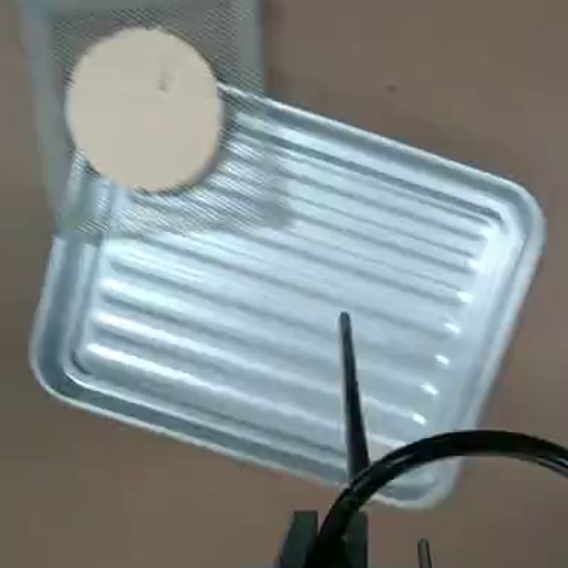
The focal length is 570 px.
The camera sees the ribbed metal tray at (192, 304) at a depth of 34 cm.
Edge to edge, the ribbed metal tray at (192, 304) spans 26 cm.
